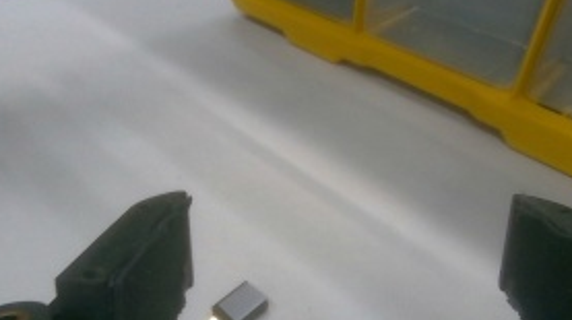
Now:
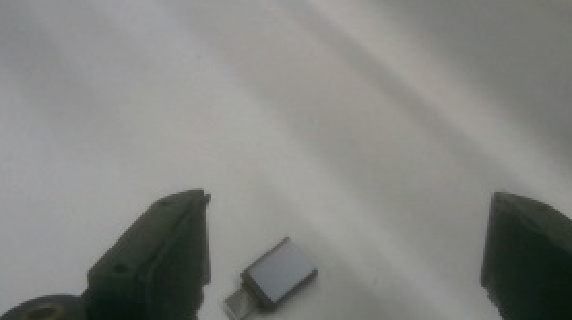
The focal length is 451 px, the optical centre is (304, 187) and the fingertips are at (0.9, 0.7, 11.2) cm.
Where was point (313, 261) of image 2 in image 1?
[266, 296]
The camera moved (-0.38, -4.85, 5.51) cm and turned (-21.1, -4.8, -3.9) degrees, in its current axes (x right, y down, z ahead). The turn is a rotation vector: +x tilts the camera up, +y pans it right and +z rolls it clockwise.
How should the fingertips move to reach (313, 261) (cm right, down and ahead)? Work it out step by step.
Same point in image 1: (266, 296)
Lens distortion: small
Corrected for the turn = (266, 296) rotated by (21.1, 4.8, 3.9) degrees = (303, 126)
Shift in y = 126 - 261 = -135 px
Pixels from centre = 126 - 187 = -61 px
Depth = (focal length · move down - pixels from centre · move ahead) / shift = (451 · (-4.85) - (-61) · 5.51) / (-135) = (-2187.35 - (-336.11)) / (-135) = -1851.24 / (-135) = 13.7 cm
Right of the camera = (x - centre x) · depth / focal length = (313 - 304) · 13.7 / 451 = 0.3 cm
Down from the camera = (y - centre y) · depth / focal length = (261 - 187) · 13.7 / 451 = 2.2 cm
Offset = (right, down, depth) - fingertips = (0.3, 2.2, 13.7) - (0.9, 0.7, 11.2) = (-0.6, 1.5, 2.5) cm
Would the fingertips close on that exact spot? no
